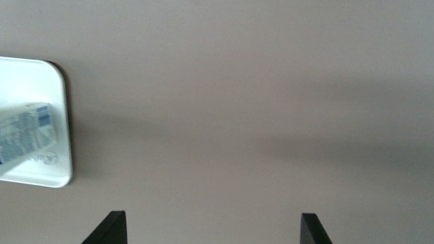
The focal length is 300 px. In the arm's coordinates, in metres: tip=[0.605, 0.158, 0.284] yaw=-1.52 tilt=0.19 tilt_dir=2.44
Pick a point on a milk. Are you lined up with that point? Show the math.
Milk: pixel (20, 136)
Spot straight below the gripper: (251, 105)
Error right in the image ≈ -0.341 m
Error up in the image ≈ -0.042 m
Image right, in the arm's axes = (cos(yaw), sin(yaw)) = (cos(-1.52), sin(-1.52)) = (0.051, -0.999)
Image up, in the arm's axes = (-sin(yaw), cos(yaw)) = (0.999, 0.051)
Move = error right × image right + error up × image up = -0.341 × (0.051, -0.999) + (-0.042) × (0.999, 0.051) = (-0.059, 0.339) m
New position = tip + move = (0.605, 0.158) + (-0.059, 0.339) = (0.546, 0.497) m
Distance to move = √((-0.059)² + 0.339²) = 0.344 m
Lined up (within 0.02 m)? 0.344 ≥ 0.02, so no
